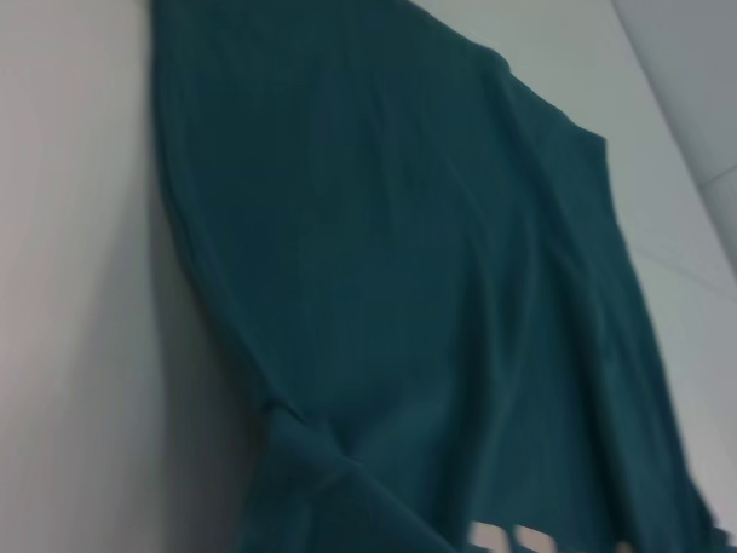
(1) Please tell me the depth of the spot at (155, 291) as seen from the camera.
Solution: about 31.1 cm
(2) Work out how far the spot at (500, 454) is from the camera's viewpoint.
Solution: about 41.7 cm
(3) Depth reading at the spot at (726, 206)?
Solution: about 100.1 cm
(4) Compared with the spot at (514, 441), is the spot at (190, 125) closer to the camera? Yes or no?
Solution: yes
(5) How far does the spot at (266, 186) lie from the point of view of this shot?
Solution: about 38.7 cm
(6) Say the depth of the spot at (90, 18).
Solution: about 36.3 cm
